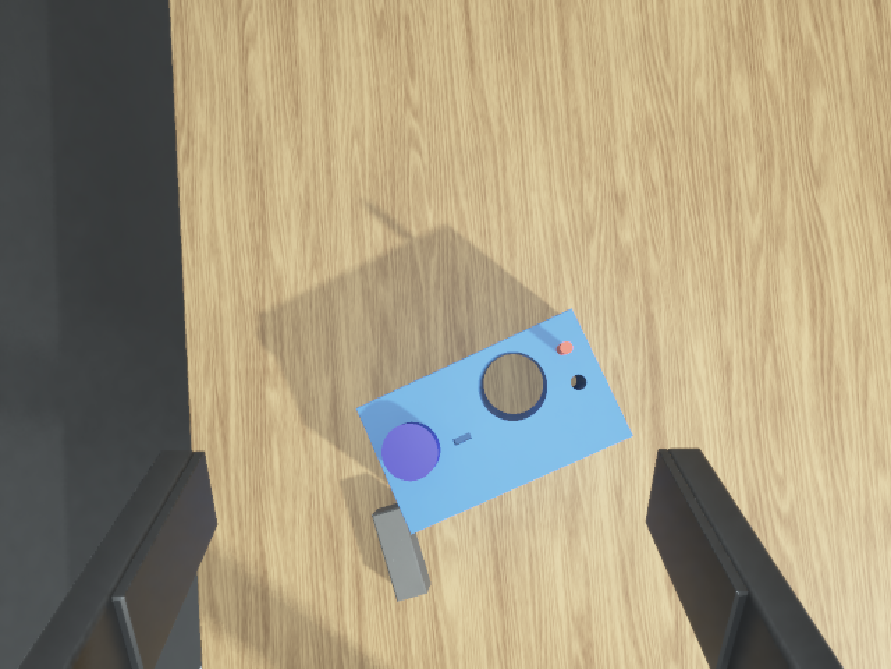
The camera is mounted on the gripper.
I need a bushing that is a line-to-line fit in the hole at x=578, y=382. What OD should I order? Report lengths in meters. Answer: 0.011 m
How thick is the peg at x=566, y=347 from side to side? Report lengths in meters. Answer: 0.008 m
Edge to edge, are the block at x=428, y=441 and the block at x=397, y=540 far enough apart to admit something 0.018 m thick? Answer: no
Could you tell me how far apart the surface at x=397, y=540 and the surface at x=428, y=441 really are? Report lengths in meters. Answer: 0.109 m
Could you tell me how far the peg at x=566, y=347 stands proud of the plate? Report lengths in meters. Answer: 0.041 m
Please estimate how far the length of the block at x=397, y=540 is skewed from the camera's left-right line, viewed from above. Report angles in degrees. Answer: 73°
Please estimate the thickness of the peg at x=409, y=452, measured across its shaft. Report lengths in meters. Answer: 0.038 m
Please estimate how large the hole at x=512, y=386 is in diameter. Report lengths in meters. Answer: 0.047 m
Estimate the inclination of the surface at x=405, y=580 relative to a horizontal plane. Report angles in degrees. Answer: 0°
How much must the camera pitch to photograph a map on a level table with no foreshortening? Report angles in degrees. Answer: 7°
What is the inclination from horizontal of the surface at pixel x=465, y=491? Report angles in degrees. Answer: 0°
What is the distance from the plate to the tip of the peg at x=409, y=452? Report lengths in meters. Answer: 0.015 m
